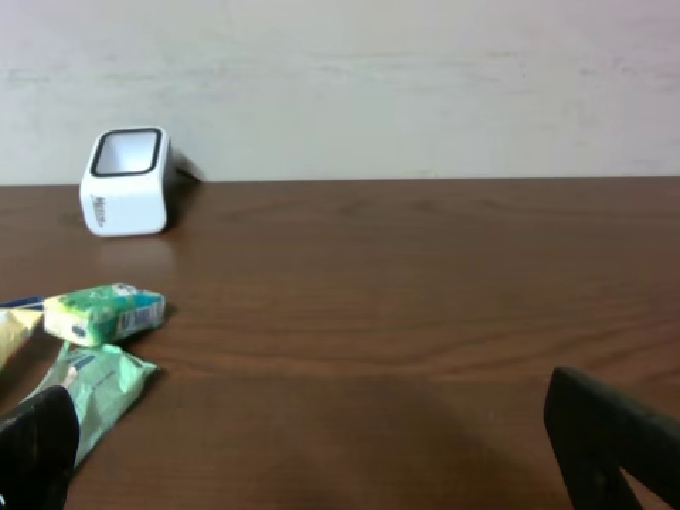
What advance is still needed to bring the fingertips level with the teal pouch at (101, 374)?
1: 157 mm 2: 82 mm
1

For the next grasp on the teal pouch at (101, 374), shift left or shift right?
1: left 2: right
1

